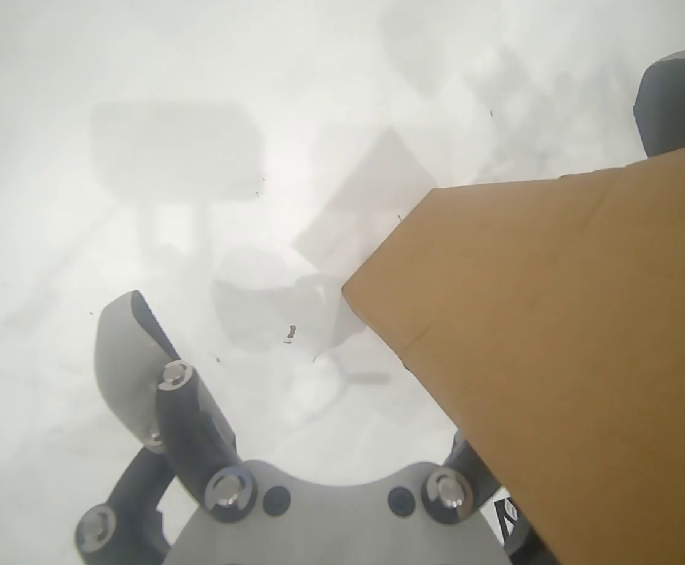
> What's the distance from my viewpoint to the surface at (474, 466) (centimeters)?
Approx. 6.6 cm
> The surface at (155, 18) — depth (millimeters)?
Approx. 118 mm
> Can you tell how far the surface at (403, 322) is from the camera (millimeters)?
Approx. 112 mm
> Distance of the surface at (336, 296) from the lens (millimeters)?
Approx. 173 mm
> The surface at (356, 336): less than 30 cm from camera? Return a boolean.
True
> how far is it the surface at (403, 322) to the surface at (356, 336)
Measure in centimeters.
Approx. 7.5 cm
